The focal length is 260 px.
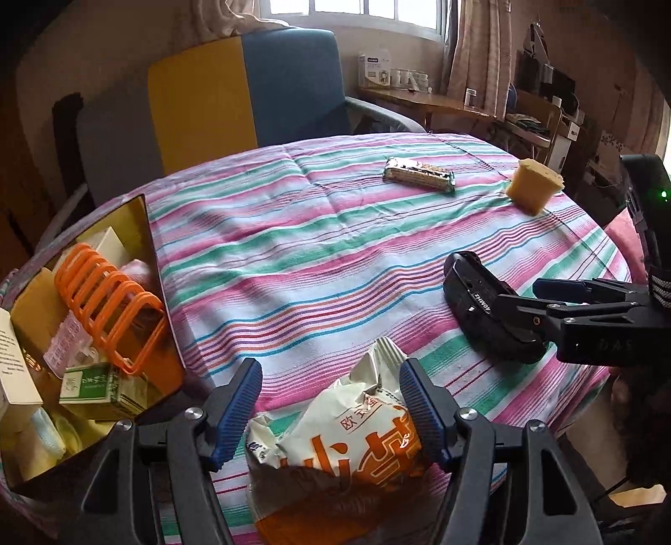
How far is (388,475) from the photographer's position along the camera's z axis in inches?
3.01

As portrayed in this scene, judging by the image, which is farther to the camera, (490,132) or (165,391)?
(490,132)

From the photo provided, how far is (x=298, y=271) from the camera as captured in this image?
0.216 meters

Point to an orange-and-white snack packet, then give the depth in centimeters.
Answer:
[348,436], 8.9 centimeters

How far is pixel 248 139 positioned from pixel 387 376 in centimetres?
97.1

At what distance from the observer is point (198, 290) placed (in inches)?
8.06

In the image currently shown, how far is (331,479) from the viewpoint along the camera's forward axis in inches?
3.09

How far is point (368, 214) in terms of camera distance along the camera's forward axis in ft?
0.898

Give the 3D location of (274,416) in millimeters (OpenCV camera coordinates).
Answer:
(-33, 73, 138)

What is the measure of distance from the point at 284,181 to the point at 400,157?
0.211m

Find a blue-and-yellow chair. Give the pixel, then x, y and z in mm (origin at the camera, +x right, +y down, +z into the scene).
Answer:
(252, 97), at (-280, -705, 699)

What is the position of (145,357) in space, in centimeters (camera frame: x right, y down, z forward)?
(-10.5, 3.6, 11.6)

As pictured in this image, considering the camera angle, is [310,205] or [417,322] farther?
[310,205]

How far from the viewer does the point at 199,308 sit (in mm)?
192

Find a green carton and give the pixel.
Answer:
(101, 384)

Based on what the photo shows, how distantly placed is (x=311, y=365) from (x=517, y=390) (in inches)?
5.83

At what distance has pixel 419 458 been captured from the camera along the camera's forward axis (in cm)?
7.9

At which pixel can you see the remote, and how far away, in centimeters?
(482, 310), 15.4 centimeters

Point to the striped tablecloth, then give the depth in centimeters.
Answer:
(336,252), 23.1 centimeters

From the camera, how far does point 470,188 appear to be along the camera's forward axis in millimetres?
323

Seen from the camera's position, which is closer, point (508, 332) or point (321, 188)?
point (508, 332)

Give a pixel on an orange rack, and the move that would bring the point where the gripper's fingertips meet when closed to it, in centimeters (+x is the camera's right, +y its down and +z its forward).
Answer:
(109, 302), offset (-12.9, -2.9, -2.1)

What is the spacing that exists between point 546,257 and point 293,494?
33.4cm
